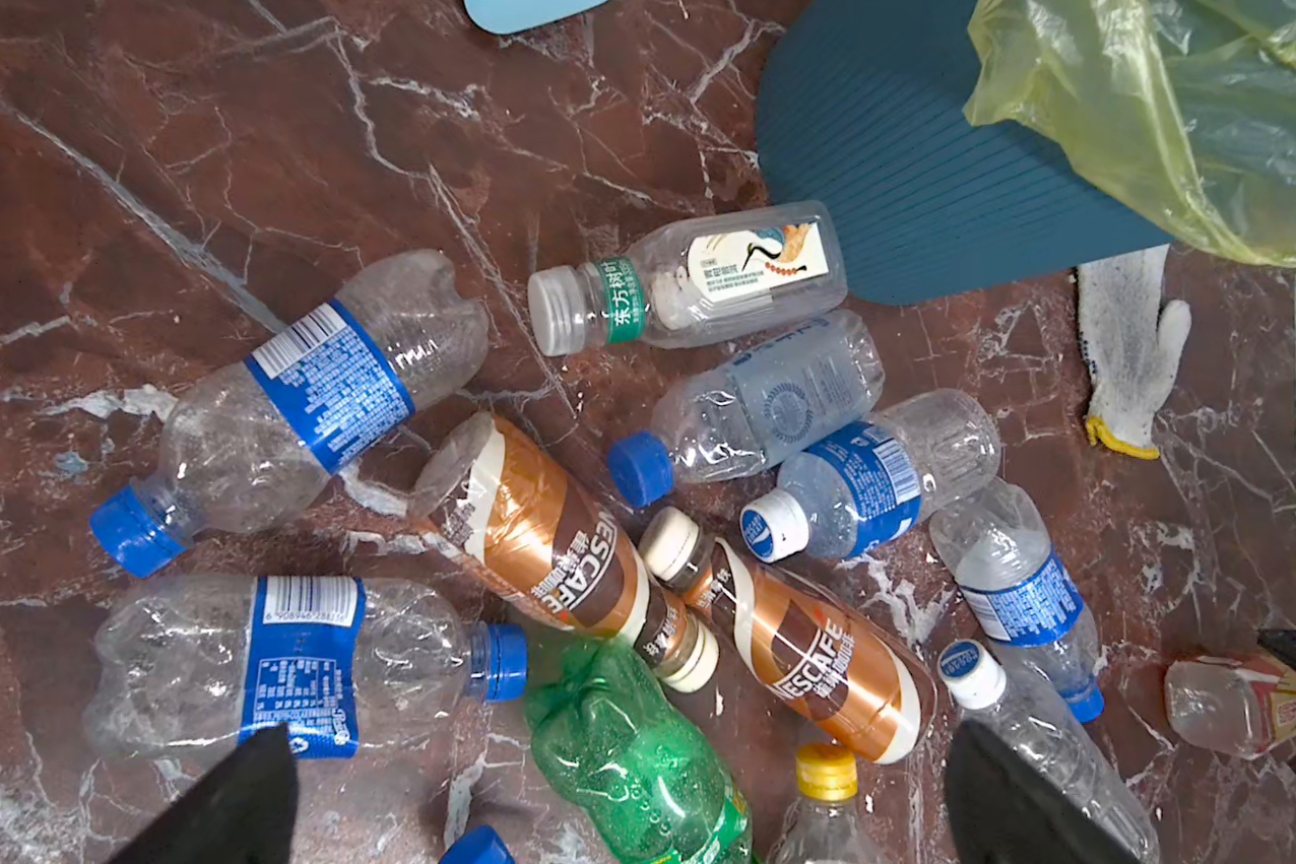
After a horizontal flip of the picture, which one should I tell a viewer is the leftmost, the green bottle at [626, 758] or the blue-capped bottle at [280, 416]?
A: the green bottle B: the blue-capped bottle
A
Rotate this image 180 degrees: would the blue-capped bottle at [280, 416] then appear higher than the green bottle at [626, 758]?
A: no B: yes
A
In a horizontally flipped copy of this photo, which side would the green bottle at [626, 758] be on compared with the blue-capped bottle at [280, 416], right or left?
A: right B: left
B
